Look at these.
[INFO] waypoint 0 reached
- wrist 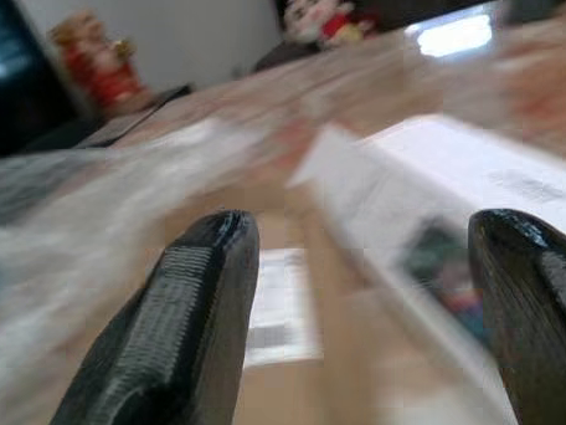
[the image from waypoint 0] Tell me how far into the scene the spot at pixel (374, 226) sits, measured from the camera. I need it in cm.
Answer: 30 cm.
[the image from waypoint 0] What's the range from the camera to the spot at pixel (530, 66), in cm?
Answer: 48 cm.
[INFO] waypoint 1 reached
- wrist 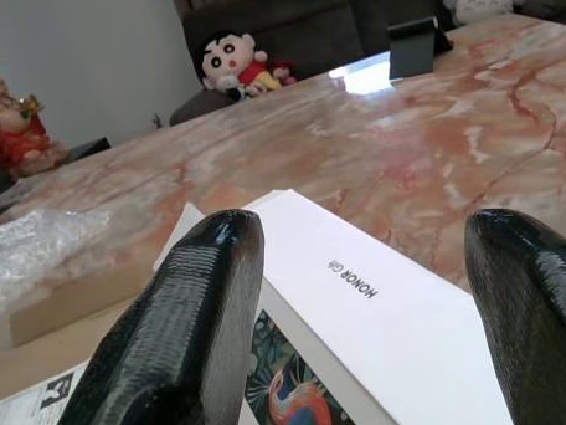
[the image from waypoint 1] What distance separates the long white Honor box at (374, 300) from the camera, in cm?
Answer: 22 cm.
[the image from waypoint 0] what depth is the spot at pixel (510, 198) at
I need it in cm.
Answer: 23 cm.
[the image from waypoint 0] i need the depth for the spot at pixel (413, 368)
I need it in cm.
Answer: 21 cm.
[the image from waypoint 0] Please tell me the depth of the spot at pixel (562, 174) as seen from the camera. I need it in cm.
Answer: 23 cm.
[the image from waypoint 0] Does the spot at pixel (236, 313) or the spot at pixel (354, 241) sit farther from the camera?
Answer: The spot at pixel (354, 241).
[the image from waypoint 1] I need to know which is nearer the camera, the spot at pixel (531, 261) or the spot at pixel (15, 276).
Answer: The spot at pixel (531, 261).
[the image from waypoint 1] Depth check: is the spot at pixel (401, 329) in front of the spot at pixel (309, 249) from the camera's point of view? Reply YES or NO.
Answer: YES.
